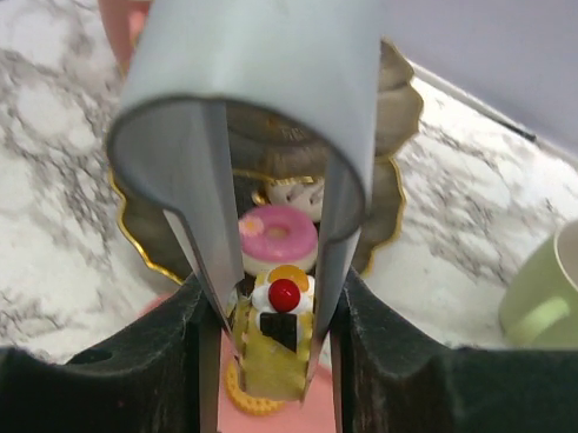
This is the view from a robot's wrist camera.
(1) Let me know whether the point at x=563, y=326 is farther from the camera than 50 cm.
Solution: No.
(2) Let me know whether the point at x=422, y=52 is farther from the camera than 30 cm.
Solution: Yes.
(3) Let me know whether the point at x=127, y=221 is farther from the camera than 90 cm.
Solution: No.
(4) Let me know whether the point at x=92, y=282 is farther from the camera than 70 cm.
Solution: No.
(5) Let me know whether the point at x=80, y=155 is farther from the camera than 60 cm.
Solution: No.
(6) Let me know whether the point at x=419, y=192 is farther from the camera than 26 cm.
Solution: Yes.
